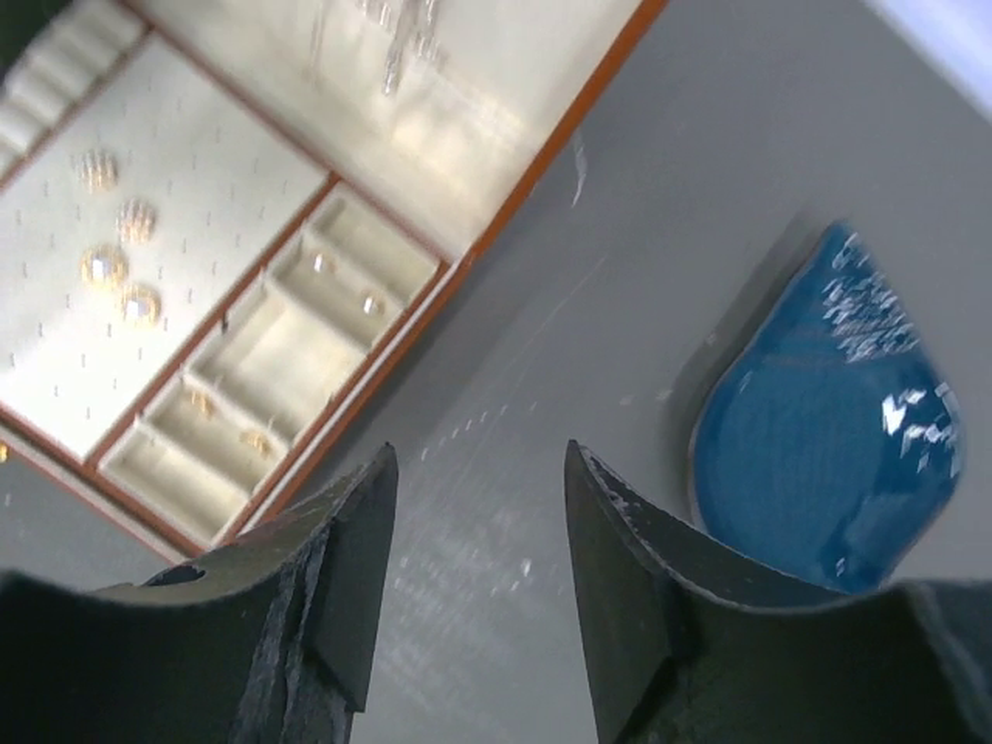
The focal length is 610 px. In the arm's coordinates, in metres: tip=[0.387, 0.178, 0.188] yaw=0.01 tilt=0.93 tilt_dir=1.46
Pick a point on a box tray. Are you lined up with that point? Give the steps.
Box tray: pixel (234, 326)
Where the gripper would land if lowered straight down: (431, 432)
Gap right in the picture ≈ -0.087 m
Gap up in the picture ≈ 0.046 m
Picture right, in the arm's axes = (cos(yaw), sin(yaw)) = (cos(0.01), sin(0.01)) = (1.000, 0.010)
Picture up, in the arm's axes = (-sin(yaw), cos(yaw)) = (-0.010, 1.000)
Move = gap right × picture right + gap up × picture up = -0.087 × (1.000, 0.010) + 0.046 × (-0.010, 1.000) = (-0.087, 0.045) m
Goal = tip + move = (0.387, 0.178) + (-0.087, 0.045) = (0.300, 0.223) m
Distance to move = √((-0.087)² + 0.045²) = 0.098 m
Lined up (within 0.02 m)? 0.098 ≥ 0.02, so no
